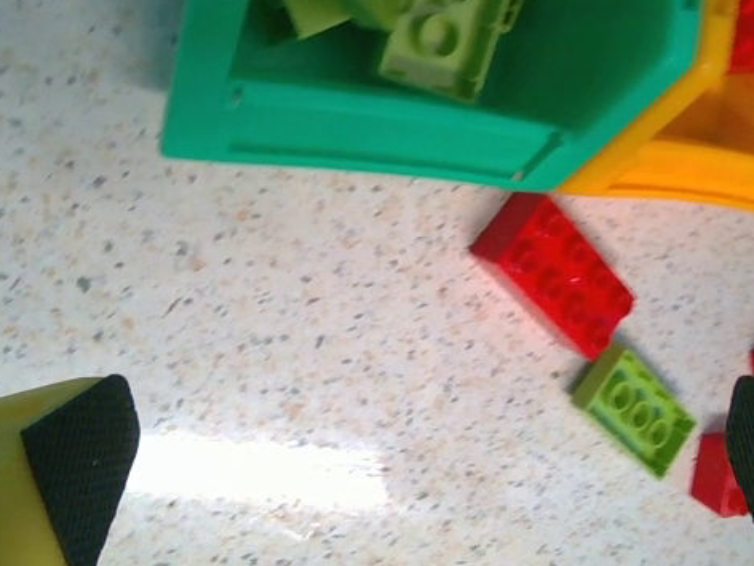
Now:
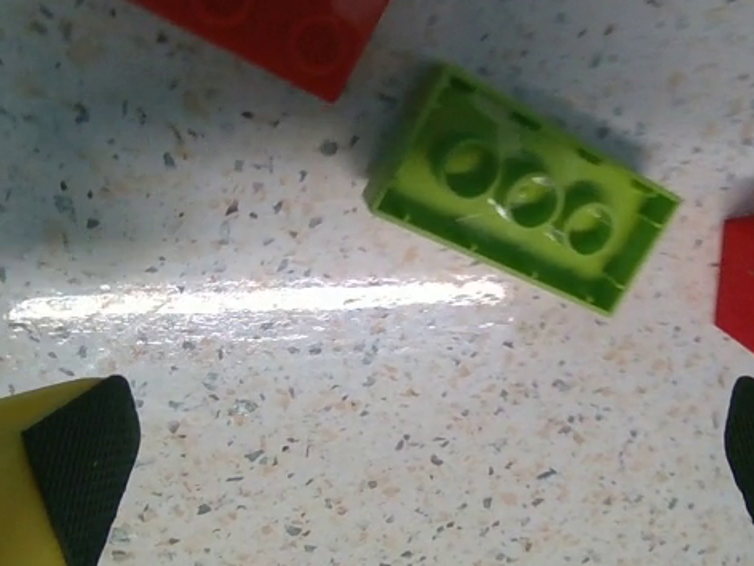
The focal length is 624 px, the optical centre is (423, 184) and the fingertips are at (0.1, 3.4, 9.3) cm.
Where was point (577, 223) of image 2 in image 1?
[653, 428]
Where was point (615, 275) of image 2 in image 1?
[663, 459]
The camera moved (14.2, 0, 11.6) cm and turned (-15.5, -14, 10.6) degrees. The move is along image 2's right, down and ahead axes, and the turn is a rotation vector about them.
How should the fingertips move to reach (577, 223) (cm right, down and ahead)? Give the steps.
Same point in image 1: (653, 428)
Lens distortion: small
Without the rotation = (653, 428) rotated by (15.5, 14, -10.6) degrees = (857, 205)
Disparity in x = 857 − 577 = 280 px
Pixels from centre = 857 − 423 = 434 px
Depth = (focal length × move right − pixels from centre × move ahead) / disparity = (624 × 14.2 − 434 × 11.6) / 280 = (8860.8 − 5034.4) / 280 = 3826.4 / 280 = 13.7 cm
Right of the camera = (x − centre x) × depth / focal length = (577 − 423) × 13.7 / 624 = 3.4 cm
Down from the camera = (y − centre y) × depth / focal length = (223 − 184) × 13.7 / 624 = 0.9 cm
Offset = (right, down, depth) − fingertips = (3.4, 0.9, 13.7) − (0.1, 3.4, 9.3) = (3.3, -2.5, 4.4) cm
Between the fingers? no
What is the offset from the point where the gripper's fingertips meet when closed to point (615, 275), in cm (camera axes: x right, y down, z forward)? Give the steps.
Same point in image 1: (663, 459)
Lens distortion: small
Without the rotation = (663, 459) rotated by (15.5, 14, -10.6) degrees = (870, 234)
Disparity in x = 870 − 615 = 255 px
Pixels from centre = 870 − 423 = 447 px
Depth = (focal length × move right − pixels from centre × move ahead) / disparity = (624 × 14.2 − 447 × 11.6) / 255 = (8860.8 − 5185.2) / 255 = 3675.6 / 255 = 14.4 cm
Right of the camera = (x − centre x) × depth / focal length = (615 − 423) × 14.4 / 624 = 4.4 cm
Down from the camera = (y − centre y) × depth / focal length = (275 − 184) × 14.4 / 624 = 2.1 cm
Offset = (right, down, depth) − fingertips = (4.4, 2.1, 14.4) − (0.1, 3.4, 9.3) = (4.3, -1.3, 5.1) cm
Between the fingers? no
